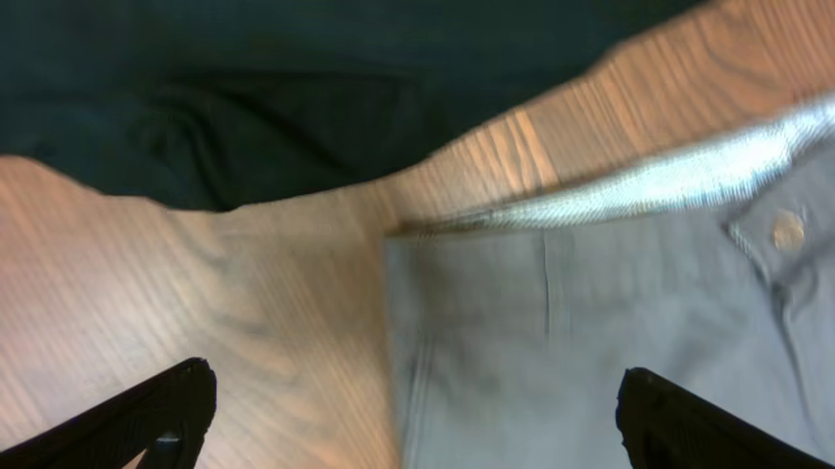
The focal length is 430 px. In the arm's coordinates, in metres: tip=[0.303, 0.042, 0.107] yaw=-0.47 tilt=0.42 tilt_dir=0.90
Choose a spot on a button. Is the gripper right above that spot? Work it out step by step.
Button: pixel (787, 232)
Going straight down, the gripper lands at: (397, 292)
Error right in the picture: about 0.205 m
Error up in the picture: about 0.030 m
Picture right, in the arm's axes = (cos(yaw), sin(yaw)) = (cos(-0.47), sin(-0.47)) = (0.892, -0.453)
Picture up, in the arm's axes = (-sin(yaw), cos(yaw)) = (0.453, 0.892)
Move = error right * picture right + error up * picture up = 0.205 * (0.892, -0.453) + 0.030 * (0.453, 0.892) = (0.196, -0.066) m
Target = tip + move = (0.303, 0.042) + (0.196, -0.066) = (0.499, -0.024) m
Length of the move = sqrt(0.196^2 + (-0.066)^2) = 0.207 m
Lined up (within 0.02 m)? 0.207 >= 0.02, so no
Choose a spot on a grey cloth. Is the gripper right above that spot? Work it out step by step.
Grey cloth: pixel (531, 310)
Going straight down, the gripper lands at: (397, 292)
Error right in the picture: about 0.068 m
Error up in the picture: about -0.010 m
Picture right, in the arm's axes = (cos(yaw), sin(yaw)) = (cos(-0.47), sin(-0.47)) = (0.892, -0.453)
Picture up, in the arm's axes = (-sin(yaw), cos(yaw)) = (0.453, 0.892)
Move = error right * picture right + error up * picture up = 0.068 * (0.892, -0.453) + (-0.010) * (0.453, 0.892) = (0.056, -0.040) m
Target = tip + move = (0.303, 0.042) + (0.056, -0.040) = (0.359, 0.002) m
Length of the move = sqrt(0.056^2 + (-0.040)^2) = 0.069 m
Lined up (within 0.02 m)? 0.069 >= 0.02, so no
